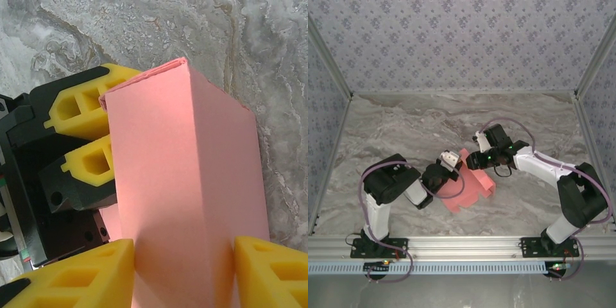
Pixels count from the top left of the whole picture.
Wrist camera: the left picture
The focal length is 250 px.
end effector approach distance the paper box located at column 179, row 160:
0.006 m
vertical gripper jog to the paper box located at column 179, row 160 in wrist frame:
0.034 m up
